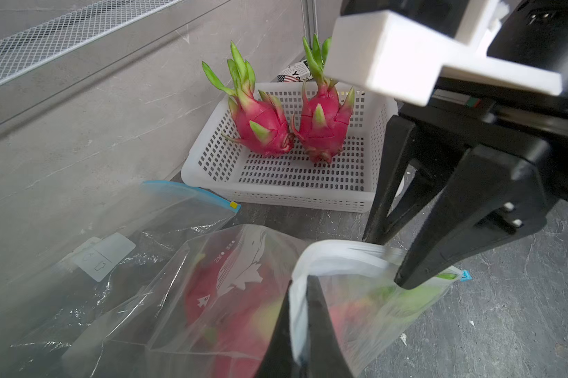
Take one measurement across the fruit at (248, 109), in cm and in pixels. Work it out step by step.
Physical size: about 19.6 cm
Edge pixels: (229, 59), (266, 156)
Apparent size = sqrt((266 - 229)^2 + (156 - 59)^2) = 104 px
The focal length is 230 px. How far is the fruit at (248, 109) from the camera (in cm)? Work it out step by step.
Depth = focal length * physical size / apparent size = 230 * 19.6 / 104 = 43.3 cm
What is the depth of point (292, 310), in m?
0.075
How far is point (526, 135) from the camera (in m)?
0.092
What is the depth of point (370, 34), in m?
0.071
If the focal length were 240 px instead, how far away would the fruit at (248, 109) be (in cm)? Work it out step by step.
Depth = focal length * physical size / apparent size = 240 * 19.6 / 104 = 45.2 cm
